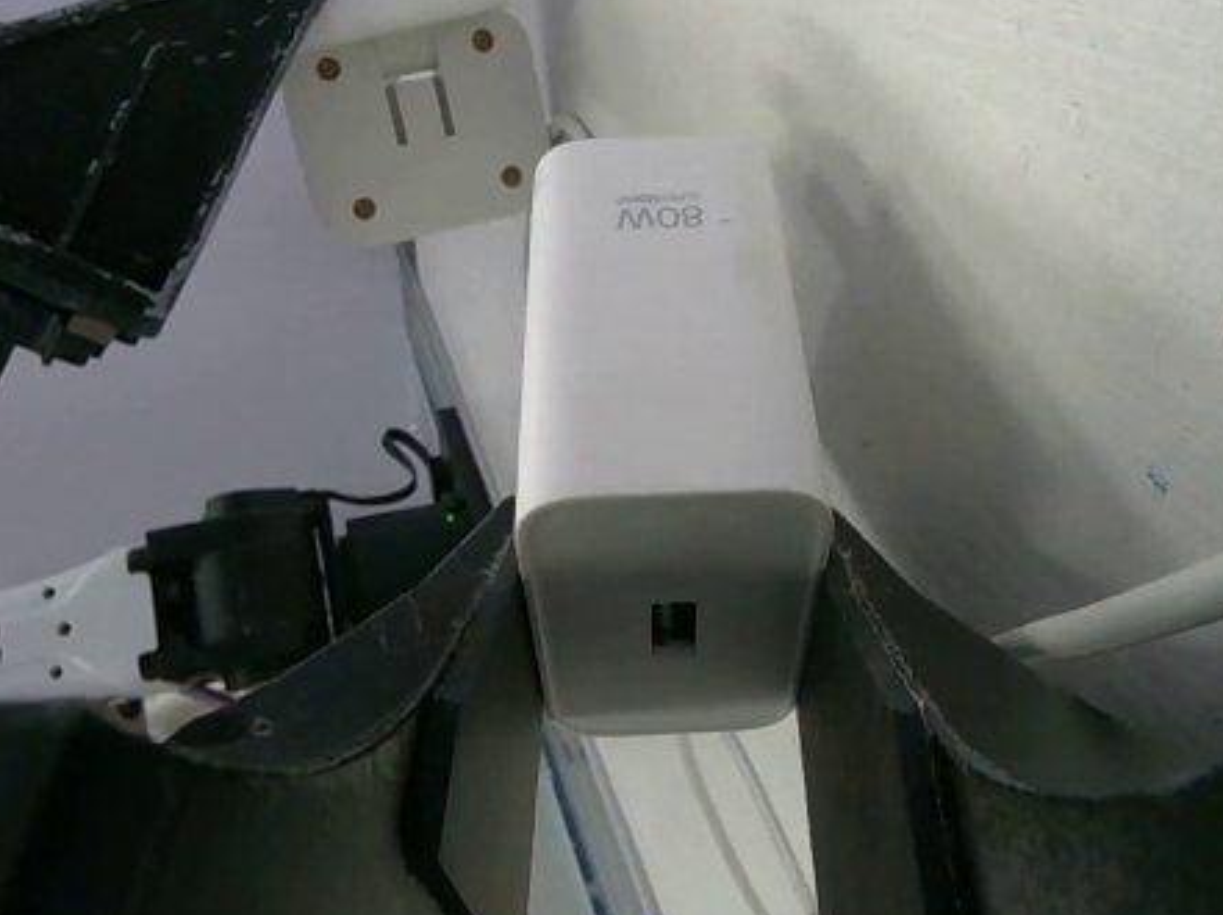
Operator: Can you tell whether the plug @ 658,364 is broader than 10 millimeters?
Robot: yes
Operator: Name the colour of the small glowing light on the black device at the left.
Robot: The small glowing light is green.
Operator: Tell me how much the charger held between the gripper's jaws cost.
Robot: I can't tell what the charger cost from this photo.
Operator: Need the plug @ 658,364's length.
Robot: 71 millimeters
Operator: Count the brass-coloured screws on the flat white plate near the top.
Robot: There are four brass-coloured screws on the plate.
